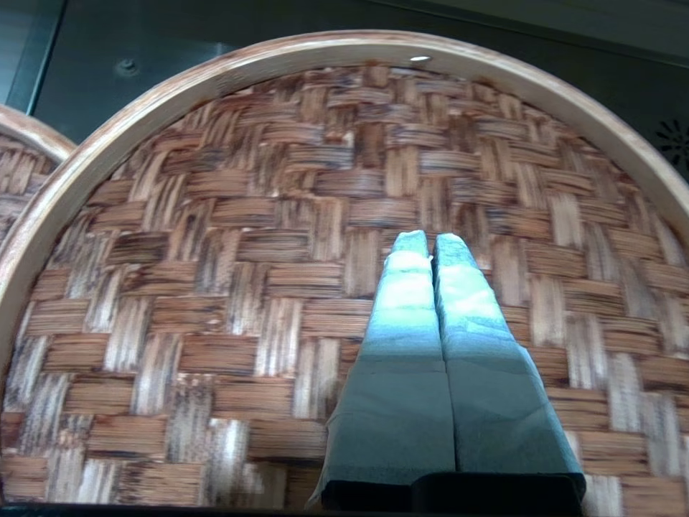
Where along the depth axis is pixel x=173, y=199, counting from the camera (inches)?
~7.6 in
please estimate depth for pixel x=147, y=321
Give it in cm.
~16.9 cm
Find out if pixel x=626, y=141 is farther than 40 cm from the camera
no
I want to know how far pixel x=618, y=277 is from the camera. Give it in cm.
~17.1 cm
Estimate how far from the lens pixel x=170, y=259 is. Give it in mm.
~178 mm
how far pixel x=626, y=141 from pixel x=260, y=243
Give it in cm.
~16.2 cm
